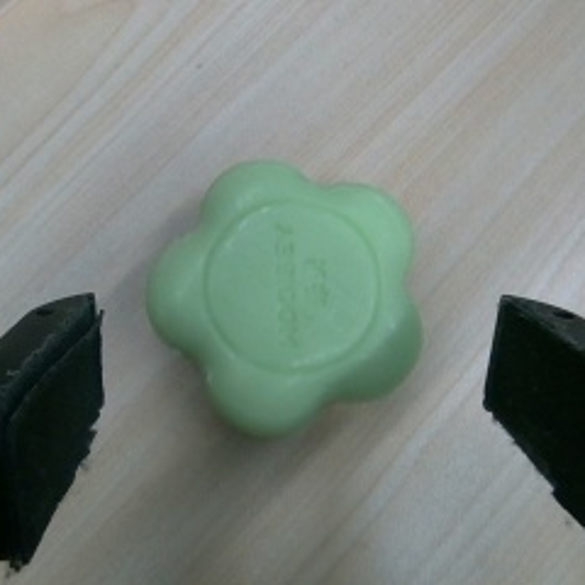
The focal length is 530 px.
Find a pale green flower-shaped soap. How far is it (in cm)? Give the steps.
Position in the image: (281, 305)
Opposite edges: (285, 164), (285, 432)
Apparent size = 432 - 164 = 268 px
Physical size ≈ 6.1 cm
Distance = focal length × physical size / apparent size = 530 × 6.1 / 268 = 12.1 cm
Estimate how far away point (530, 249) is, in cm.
15.2
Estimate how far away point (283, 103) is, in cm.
16.0
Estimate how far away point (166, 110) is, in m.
0.160
